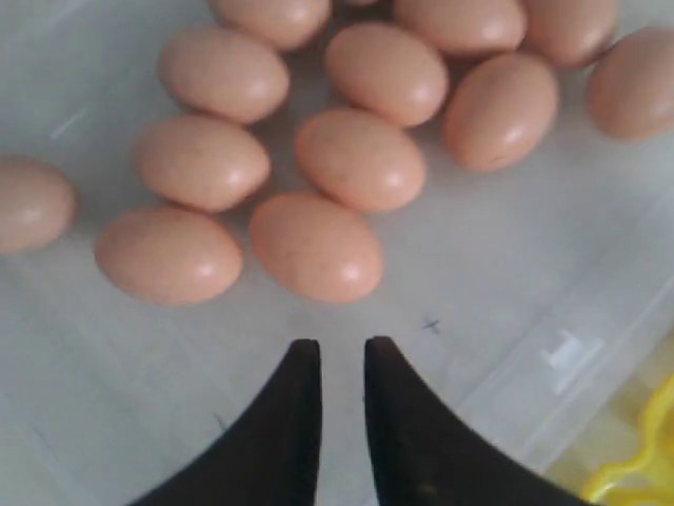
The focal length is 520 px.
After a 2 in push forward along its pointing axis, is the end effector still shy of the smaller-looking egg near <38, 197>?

yes

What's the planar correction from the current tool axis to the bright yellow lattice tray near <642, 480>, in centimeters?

12.9 cm to the right and 10.2 cm down

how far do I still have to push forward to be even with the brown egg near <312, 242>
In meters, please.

0.086 m

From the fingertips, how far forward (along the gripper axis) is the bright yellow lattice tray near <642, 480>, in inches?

2.7 in

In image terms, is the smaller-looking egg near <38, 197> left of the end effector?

yes

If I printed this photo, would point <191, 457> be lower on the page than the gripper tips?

yes

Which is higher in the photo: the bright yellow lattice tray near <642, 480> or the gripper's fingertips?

the gripper's fingertips

